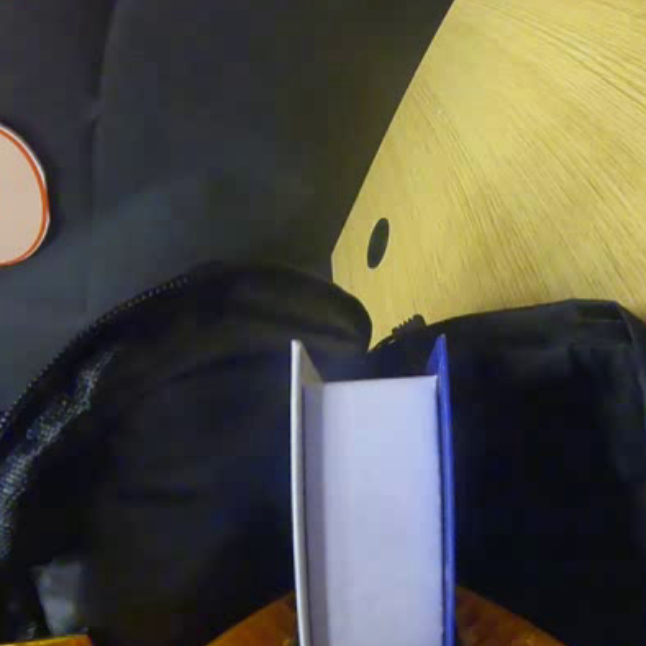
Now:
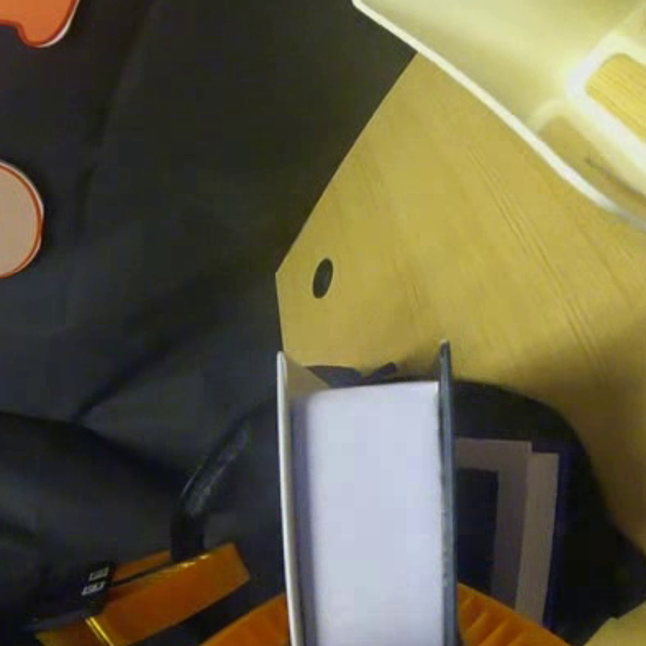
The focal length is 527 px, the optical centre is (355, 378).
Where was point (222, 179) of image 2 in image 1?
[247, 130]
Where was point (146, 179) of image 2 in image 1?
[159, 134]
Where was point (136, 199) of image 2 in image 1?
[150, 159]
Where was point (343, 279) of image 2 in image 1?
[400, 241]
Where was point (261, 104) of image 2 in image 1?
[282, 36]
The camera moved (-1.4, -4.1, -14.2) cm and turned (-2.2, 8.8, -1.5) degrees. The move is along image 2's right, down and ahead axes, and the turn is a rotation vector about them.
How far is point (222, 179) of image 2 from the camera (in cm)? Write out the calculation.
Same point in image 1: (247, 130)
Lens distortion: too large to triangulate
Depth by eye ≈ 61.5 cm
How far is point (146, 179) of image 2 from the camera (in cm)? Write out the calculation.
Same point in image 1: (159, 134)
Lens distortion: too large to triangulate
Depth by eye ≈ 57.5 cm
